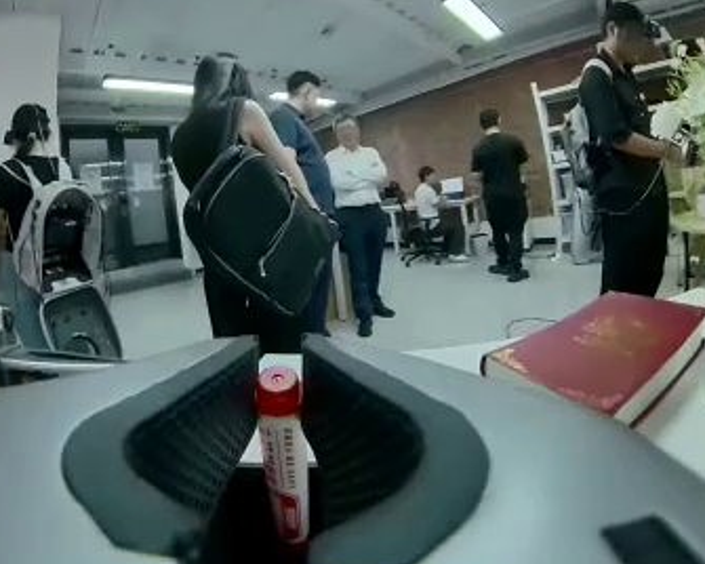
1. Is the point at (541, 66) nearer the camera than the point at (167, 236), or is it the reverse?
The point at (541, 66).
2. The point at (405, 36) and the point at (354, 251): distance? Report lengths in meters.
About 2.53 m.
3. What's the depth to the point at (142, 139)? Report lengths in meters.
About 3.80 m.
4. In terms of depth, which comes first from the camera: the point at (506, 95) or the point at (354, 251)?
The point at (354, 251).
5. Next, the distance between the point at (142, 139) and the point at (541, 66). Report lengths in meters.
About 5.89 m.
